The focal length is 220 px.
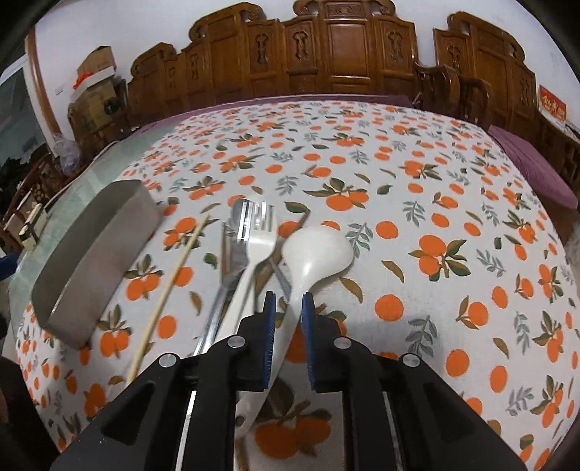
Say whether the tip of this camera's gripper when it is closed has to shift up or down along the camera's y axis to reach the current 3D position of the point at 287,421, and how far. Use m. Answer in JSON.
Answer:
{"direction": "down", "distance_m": 0.069}

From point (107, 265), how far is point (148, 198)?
0.089m

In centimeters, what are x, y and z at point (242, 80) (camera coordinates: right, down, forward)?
(-26.2, -93.8, 100.7)

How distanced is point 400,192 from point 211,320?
21.8cm

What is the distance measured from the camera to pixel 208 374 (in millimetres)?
59

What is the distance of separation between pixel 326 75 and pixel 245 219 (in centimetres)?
109.9

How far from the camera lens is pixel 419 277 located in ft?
0.492

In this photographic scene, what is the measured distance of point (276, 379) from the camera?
0.397 feet

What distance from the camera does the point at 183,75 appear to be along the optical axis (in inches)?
41.41

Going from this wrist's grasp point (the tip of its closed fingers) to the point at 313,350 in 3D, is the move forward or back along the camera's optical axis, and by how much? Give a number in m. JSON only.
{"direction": "back", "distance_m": 0.053}

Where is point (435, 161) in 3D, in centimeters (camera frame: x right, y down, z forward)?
(20.6, -11.6, 24.8)

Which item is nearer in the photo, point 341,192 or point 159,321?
point 159,321

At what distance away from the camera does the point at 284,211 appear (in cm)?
21.8

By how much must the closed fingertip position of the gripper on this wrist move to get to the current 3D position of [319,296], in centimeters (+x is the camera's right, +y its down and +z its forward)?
(2.1, 0.0, 2.6)

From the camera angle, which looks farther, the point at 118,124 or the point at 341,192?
the point at 118,124

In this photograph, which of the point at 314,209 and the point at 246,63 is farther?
the point at 246,63

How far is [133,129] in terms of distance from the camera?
1298 millimetres

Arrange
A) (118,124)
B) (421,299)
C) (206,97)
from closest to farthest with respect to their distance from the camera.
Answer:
(421,299) < (206,97) < (118,124)

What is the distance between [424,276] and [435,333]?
0.047 meters

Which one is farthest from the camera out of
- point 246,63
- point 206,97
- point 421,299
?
point 206,97

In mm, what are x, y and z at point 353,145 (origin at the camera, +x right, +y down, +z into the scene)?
(94, -143, 291)

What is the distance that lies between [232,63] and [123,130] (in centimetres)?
113.4

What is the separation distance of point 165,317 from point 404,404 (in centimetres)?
17.6

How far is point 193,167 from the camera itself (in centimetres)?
31.7

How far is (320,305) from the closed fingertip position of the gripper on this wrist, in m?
0.031

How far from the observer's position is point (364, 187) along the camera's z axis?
0.226 metres

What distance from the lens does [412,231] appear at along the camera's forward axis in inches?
7.06
